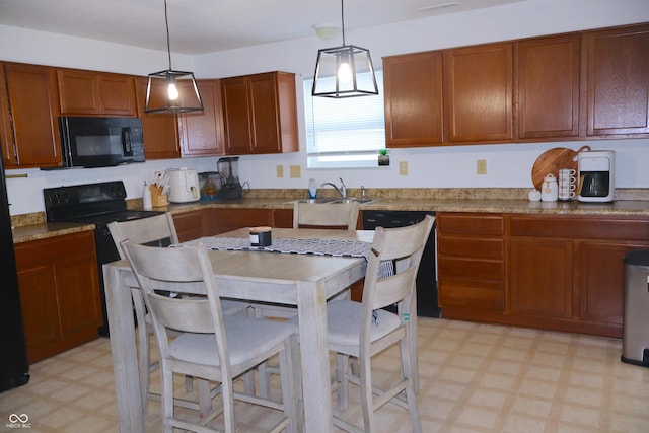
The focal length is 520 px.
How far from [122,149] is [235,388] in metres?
2.27

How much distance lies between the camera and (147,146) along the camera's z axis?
4.59 metres

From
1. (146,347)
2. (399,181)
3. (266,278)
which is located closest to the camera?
(266,278)

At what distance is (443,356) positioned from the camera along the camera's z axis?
3.30 m

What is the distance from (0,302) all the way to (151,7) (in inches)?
82.1

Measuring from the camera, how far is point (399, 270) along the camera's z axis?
2742 millimetres

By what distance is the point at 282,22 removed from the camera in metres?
4.18

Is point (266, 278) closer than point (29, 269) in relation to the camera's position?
Yes

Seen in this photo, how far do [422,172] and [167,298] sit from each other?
2.92 metres

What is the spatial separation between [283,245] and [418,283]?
1680 millimetres

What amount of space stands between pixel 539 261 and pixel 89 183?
3.58 m

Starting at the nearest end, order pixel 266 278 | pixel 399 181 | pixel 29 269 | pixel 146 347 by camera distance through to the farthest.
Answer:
pixel 266 278, pixel 146 347, pixel 29 269, pixel 399 181

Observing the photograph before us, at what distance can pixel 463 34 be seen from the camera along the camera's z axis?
4.12 meters

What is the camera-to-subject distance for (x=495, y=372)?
119 inches

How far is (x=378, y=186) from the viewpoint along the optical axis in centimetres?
467

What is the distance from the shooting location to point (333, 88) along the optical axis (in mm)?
4539

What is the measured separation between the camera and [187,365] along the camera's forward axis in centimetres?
207

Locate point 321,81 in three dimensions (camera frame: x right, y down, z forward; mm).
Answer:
(-23, -1228, 4773)

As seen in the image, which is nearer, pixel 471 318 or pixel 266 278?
pixel 266 278

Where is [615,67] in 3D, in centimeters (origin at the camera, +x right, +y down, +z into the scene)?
(189, -97, 342)

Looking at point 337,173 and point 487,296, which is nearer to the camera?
point 487,296

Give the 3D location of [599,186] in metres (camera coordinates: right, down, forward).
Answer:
(1.89, -0.21, 3.60)

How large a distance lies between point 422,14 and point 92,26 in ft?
8.31
